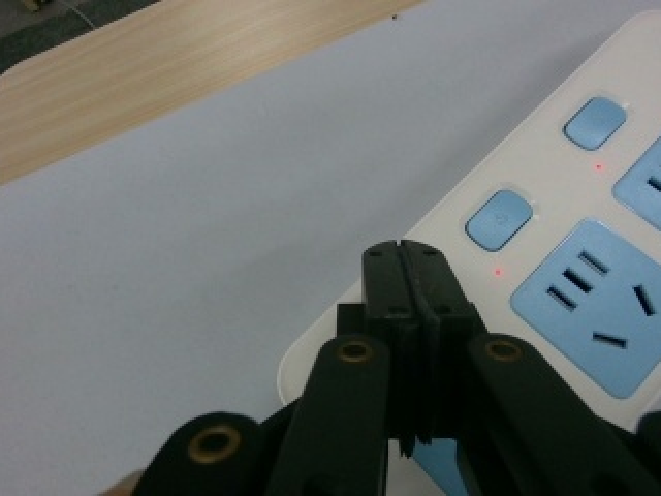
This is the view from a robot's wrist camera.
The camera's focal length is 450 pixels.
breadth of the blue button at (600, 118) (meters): 0.01
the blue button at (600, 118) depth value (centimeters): 13
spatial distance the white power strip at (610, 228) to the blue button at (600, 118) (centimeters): 3
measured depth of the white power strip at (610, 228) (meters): 0.12
